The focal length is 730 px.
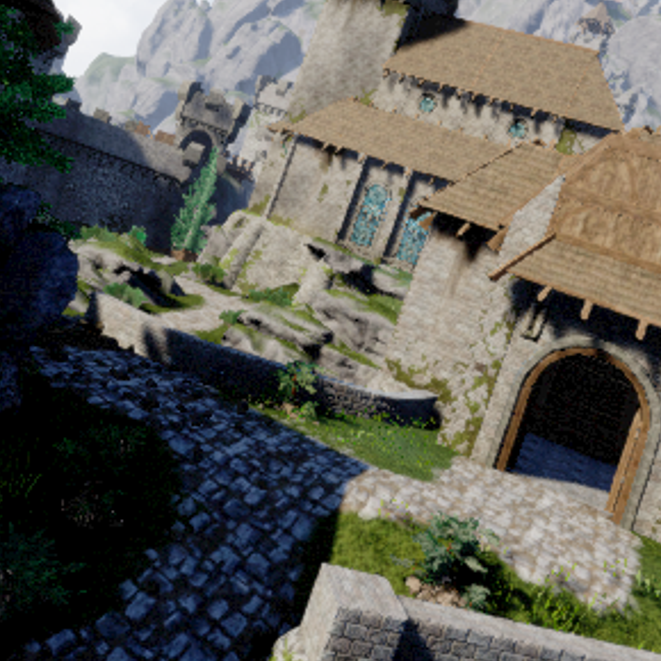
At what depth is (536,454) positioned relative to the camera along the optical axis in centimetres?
2263

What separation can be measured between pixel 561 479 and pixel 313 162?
91.8 ft

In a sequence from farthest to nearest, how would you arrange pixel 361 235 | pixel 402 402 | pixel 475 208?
pixel 361 235, pixel 475 208, pixel 402 402

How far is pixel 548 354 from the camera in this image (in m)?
18.6

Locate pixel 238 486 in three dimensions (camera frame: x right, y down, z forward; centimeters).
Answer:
(-158, 257, 1385)

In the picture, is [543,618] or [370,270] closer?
[543,618]

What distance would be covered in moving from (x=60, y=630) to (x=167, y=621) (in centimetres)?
142

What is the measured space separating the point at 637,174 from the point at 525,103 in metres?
25.8

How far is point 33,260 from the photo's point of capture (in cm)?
1274

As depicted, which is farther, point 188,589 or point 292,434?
point 292,434

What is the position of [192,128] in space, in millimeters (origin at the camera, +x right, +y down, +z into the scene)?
(-13328, -19866, 69124)

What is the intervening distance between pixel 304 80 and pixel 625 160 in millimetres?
33063

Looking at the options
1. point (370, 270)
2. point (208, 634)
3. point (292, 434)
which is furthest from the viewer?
point (370, 270)

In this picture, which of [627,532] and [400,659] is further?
[627,532]

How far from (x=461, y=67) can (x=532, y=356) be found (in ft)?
100

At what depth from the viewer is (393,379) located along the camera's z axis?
23343 mm

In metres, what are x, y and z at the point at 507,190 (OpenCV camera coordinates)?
(5.58, -4.48, 22.23)

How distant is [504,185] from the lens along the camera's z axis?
22351mm

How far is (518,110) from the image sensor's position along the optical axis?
4194 cm

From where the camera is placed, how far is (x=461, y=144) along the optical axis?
41.3 m

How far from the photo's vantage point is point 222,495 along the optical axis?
13534 mm

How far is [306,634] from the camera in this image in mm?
10695

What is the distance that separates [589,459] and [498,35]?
102 ft
